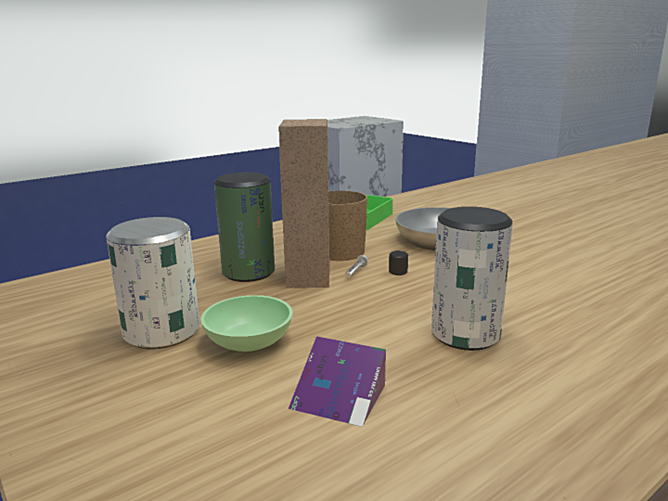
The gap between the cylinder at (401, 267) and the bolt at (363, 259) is 2.9 cm.
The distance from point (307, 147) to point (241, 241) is 13.8 cm.
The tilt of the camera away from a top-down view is 70 deg.
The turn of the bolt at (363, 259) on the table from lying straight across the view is 66 deg.
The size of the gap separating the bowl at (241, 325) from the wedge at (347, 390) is 4.4 cm.
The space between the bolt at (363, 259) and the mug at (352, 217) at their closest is 2.0 cm.
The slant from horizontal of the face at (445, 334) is 90 deg.
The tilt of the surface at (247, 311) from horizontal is 56 deg.
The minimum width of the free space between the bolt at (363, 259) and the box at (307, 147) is 1.9 cm.
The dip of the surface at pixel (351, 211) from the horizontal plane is 89 deg.
